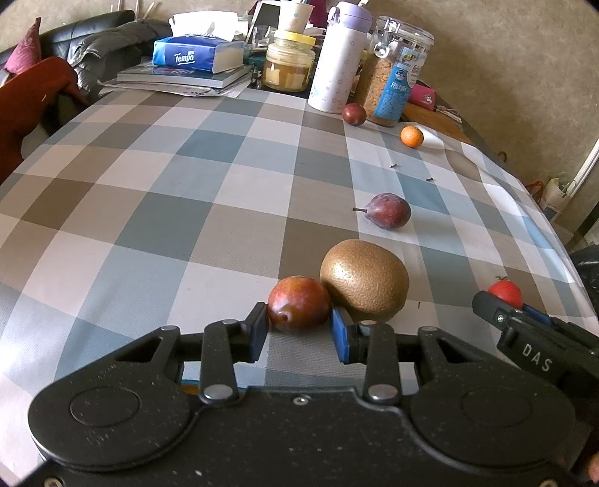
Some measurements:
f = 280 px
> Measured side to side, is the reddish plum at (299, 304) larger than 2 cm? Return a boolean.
true
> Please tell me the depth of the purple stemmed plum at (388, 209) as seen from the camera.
23.6 cm
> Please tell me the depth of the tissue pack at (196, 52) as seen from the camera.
39.5 cm
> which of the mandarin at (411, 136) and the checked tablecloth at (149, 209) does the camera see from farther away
the mandarin
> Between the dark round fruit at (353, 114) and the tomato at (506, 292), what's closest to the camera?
the tomato
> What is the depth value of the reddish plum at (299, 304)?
14.4 cm
